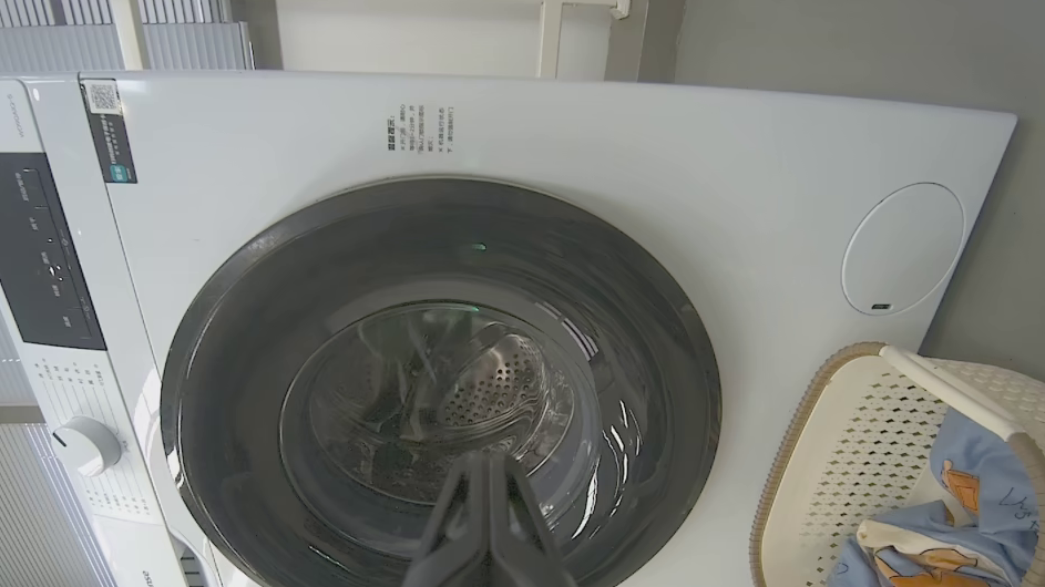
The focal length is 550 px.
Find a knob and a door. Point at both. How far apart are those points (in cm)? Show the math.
Knob: pixel (86, 445), depth: about 47.0 cm
Door: pixel (228, 348), depth: about 41.0 cm
Offset across the image: about 17.0 cm
Depth offset = 47.0 - 41.0 = 6.0 cm
Total distance = sqrt(offset across the image^2 + depth offset^2) = sqrt(17.0^2 + 6.0^2) = 18.0 cm
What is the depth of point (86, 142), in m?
0.359
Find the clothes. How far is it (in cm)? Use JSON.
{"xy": [982, 459], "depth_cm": 39.3}
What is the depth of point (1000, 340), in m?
0.432
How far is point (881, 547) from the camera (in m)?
0.465
